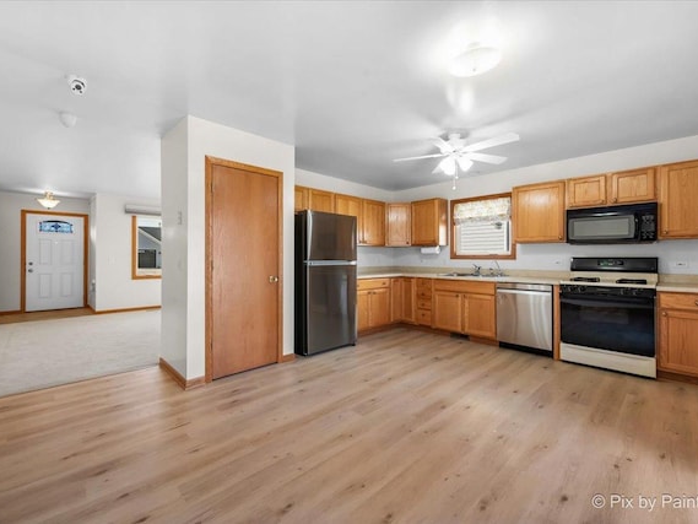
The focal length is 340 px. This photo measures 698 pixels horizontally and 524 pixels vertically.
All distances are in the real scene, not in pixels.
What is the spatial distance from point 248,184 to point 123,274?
558 cm

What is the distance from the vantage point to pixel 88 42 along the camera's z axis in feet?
6.63

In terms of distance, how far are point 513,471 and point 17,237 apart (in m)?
9.41

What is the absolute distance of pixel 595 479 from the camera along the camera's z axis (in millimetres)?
1892

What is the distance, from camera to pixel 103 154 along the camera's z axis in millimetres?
4325

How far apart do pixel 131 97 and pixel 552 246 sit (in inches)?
200

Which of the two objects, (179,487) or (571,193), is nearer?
(179,487)

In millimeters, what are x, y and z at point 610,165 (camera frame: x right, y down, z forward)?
(3220, -1196, 4220)

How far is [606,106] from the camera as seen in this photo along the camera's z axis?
297cm

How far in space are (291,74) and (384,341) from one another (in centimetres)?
360

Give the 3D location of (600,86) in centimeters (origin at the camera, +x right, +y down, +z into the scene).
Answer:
(194, -135, 264)

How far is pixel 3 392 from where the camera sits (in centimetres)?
295

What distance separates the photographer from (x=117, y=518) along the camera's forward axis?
5.13 ft

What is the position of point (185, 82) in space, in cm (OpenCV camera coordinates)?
(-123, -135, 251)

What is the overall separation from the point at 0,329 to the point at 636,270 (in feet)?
30.3

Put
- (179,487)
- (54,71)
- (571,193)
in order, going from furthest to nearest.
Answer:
1. (571,193)
2. (54,71)
3. (179,487)

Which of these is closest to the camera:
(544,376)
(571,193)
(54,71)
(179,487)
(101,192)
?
(179,487)

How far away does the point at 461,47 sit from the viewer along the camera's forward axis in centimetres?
209

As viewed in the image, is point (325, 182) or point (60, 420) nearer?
point (60, 420)

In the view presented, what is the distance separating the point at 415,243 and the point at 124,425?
15.4ft

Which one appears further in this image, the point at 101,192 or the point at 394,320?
the point at 101,192

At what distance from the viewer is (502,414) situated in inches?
104

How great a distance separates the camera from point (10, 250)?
6780 mm
